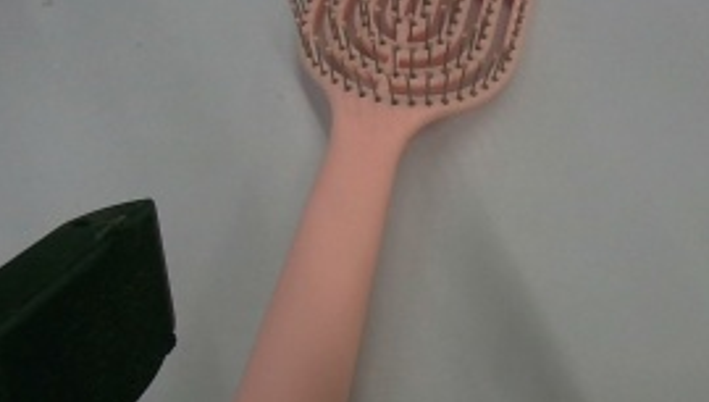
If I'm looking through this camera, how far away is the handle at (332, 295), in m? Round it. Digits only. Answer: 0.15
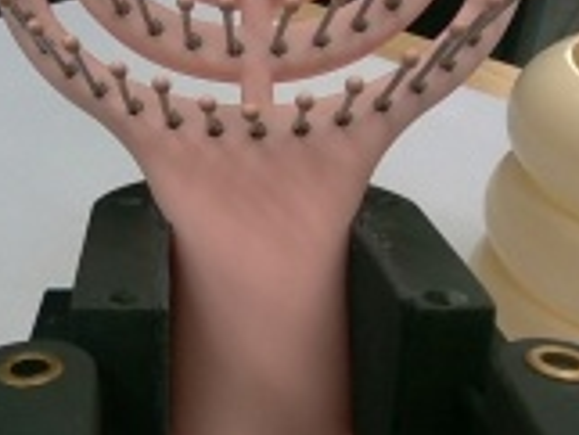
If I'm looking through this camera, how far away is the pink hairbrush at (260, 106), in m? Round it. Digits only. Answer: 0.09
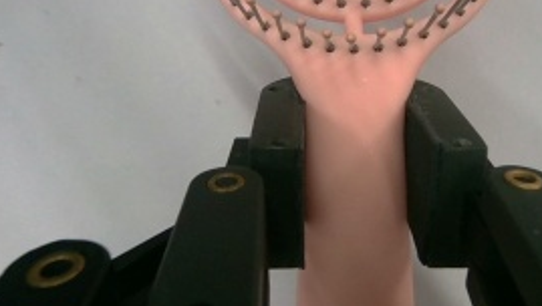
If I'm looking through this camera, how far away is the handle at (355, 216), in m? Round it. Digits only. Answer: 0.09
